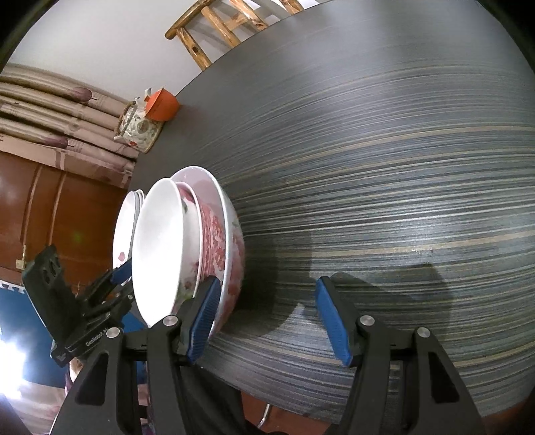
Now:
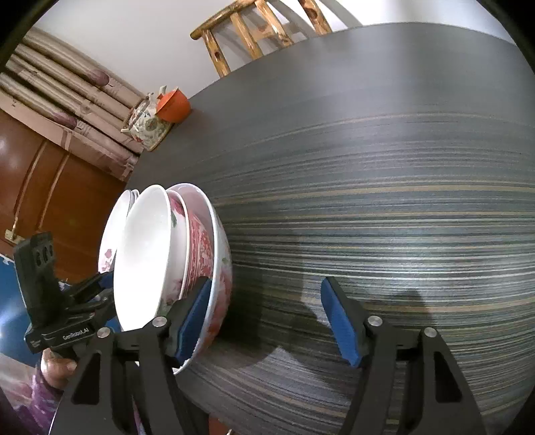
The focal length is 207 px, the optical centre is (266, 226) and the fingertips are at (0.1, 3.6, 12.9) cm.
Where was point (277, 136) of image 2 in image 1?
[268, 113]
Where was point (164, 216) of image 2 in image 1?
[174, 205]
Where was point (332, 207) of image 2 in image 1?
[330, 165]
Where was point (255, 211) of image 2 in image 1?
[259, 183]
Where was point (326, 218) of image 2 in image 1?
[326, 176]
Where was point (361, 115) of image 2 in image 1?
[343, 81]
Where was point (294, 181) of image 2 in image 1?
[290, 149]
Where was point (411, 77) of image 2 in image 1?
[387, 40]
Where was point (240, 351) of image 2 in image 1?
[259, 317]
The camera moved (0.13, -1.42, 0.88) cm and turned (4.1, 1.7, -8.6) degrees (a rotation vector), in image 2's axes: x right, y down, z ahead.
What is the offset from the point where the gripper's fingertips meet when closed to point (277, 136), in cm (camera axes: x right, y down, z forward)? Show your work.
Same point in image 1: (268, 113)
Lens distortion: too large to triangulate
Estimated depth ≈ 20.1 cm
Right of the camera ≈ 1.1 cm
Down from the camera ≈ -9.4 cm
Offset = (right, down, depth) - fingertips = (1.1, -9.4, 20.1) - (0.1, 3.6, 12.9) = (1.0, -13.0, 7.2) cm
Is that point where the fingertips would close? no
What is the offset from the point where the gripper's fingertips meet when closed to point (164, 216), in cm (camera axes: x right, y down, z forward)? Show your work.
Same point in image 1: (174, 205)
Lens distortion: too large to triangulate
Estimated depth ≈ 14.8 cm
Right of the camera ≈ -8.1 cm
Down from the camera ≈ -0.8 cm
Offset = (right, down, depth) - fingertips = (-8.1, -0.8, 14.8) - (0.1, 3.6, 12.9) = (-8.2, -4.4, 1.9) cm
Is that point where the fingertips would close? no
